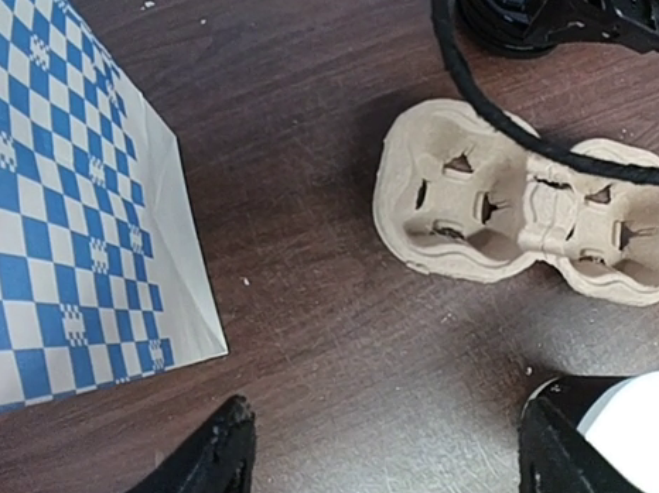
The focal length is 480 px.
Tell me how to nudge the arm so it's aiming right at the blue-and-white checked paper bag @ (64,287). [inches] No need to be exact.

Left: 4 inches and up: 1 inch.

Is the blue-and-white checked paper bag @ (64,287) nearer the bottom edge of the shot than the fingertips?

Nope.

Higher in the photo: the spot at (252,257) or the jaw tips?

In the photo, the spot at (252,257) appears higher than the jaw tips.

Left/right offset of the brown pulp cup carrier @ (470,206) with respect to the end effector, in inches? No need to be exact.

Right: 2 inches.

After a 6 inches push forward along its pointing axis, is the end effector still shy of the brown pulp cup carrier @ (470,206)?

Yep.

